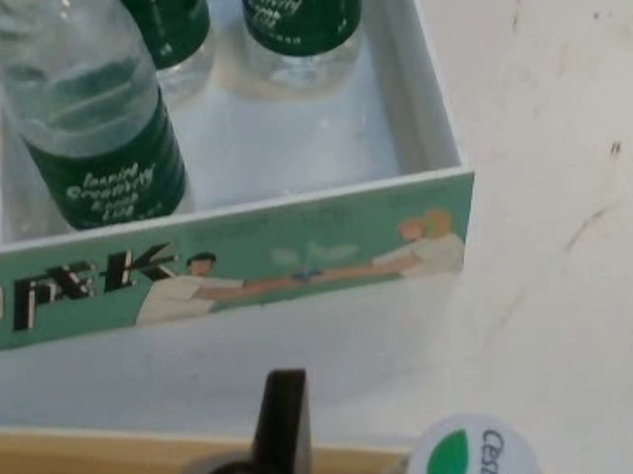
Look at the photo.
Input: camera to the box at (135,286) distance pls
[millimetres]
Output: 458 millimetres
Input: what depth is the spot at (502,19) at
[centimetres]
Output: 56.8 centimetres
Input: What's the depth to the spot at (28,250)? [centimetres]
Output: 41.9 centimetres
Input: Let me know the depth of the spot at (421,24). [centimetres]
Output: 46.4 centimetres
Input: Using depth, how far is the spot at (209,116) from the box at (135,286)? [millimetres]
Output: 122 millimetres
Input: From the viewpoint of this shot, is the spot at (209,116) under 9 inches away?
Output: No
